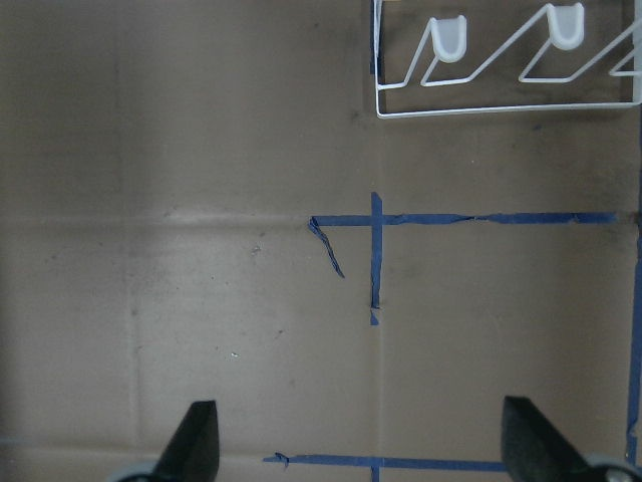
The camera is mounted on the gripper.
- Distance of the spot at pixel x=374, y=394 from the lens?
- approx. 18.0 in
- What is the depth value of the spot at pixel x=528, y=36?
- approx. 16.3 in
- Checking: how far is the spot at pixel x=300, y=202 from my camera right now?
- approx. 17.7 in
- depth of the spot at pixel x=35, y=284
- approx. 19.0 in
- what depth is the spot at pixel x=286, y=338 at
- approx. 18.2 in
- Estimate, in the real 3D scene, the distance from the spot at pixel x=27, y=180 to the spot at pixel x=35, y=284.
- approx. 4.2 in
